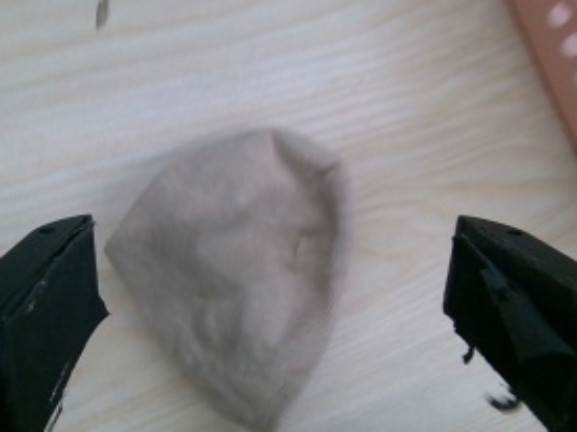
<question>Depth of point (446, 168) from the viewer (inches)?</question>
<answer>8.6 in.</answer>
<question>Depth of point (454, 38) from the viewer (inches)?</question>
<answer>9.1 in.</answer>
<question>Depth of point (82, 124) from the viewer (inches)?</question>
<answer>7.3 in.</answer>
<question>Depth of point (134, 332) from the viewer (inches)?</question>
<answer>7.0 in.</answer>
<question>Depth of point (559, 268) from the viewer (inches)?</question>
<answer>3.1 in.</answer>
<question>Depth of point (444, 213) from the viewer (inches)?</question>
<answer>8.5 in.</answer>
